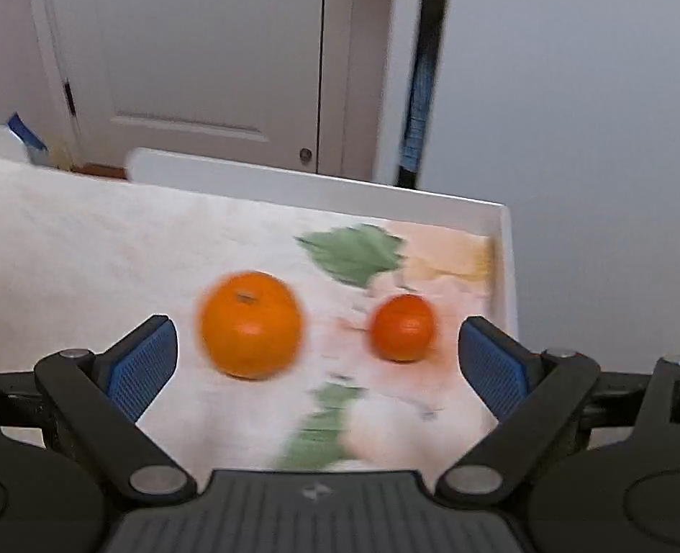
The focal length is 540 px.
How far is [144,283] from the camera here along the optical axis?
33.0cm

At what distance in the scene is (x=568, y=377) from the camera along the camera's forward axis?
8.7cm

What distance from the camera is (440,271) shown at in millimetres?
347

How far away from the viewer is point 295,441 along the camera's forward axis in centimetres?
26.7

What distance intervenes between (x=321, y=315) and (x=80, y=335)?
147mm

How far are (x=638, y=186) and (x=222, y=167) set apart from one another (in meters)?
0.34

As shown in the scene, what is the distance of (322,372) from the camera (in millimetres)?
296

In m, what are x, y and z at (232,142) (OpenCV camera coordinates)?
(-0.298, -0.366, 1.427)

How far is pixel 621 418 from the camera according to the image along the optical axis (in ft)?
0.28

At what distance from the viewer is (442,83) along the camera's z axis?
364 mm

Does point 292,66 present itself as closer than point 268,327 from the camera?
No

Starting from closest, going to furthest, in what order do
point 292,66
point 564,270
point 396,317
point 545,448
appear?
1. point 545,448
2. point 396,317
3. point 564,270
4. point 292,66

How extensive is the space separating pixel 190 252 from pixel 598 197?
329 millimetres

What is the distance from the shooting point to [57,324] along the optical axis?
0.30 metres

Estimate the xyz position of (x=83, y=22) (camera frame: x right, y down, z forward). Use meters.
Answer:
(-0.690, -0.662, 1.199)

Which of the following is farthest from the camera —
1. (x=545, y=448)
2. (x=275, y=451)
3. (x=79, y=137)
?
(x=79, y=137)

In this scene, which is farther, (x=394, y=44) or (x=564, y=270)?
(x=564, y=270)

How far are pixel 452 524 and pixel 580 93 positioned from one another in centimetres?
37.3

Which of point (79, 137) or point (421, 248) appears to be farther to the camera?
point (79, 137)

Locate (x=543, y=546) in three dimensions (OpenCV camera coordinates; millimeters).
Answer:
(22, 29, 49)

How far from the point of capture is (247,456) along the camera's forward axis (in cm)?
25.9

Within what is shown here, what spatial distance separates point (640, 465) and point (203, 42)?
134.5 cm

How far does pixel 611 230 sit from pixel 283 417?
335mm
